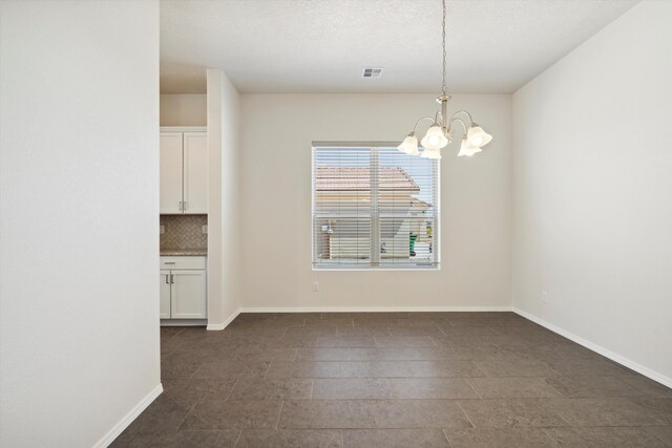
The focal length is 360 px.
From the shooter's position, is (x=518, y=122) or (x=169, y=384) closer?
(x=169, y=384)

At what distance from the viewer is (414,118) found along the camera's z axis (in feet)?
16.1

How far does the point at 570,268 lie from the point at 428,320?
1.66m

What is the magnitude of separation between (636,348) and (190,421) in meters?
3.48

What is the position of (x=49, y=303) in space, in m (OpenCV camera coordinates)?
(-1.26, 0.35, 1.58)

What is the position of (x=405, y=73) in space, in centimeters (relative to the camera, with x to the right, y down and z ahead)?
(82, -177, 421)

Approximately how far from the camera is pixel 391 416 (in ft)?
7.50

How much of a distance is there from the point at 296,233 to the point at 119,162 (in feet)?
9.54

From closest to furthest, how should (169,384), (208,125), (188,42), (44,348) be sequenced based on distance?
(44,348)
(169,384)
(188,42)
(208,125)

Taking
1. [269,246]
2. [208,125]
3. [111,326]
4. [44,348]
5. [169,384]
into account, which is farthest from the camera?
[269,246]

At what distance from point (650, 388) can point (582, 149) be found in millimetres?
2191

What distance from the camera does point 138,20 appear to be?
2318 millimetres

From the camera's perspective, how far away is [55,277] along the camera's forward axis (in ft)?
5.27

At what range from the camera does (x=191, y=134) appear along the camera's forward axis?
4.39 meters

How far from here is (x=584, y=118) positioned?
11.7 ft

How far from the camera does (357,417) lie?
7.47 ft

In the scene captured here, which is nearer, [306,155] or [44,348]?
[44,348]

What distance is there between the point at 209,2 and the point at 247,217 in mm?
2623

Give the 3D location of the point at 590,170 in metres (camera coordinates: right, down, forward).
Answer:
(2.47, -0.52, 3.48)

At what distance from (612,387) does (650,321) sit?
0.65 meters

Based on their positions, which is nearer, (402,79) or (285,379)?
(285,379)

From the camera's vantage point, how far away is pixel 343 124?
16.1 ft

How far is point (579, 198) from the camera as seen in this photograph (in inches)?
143
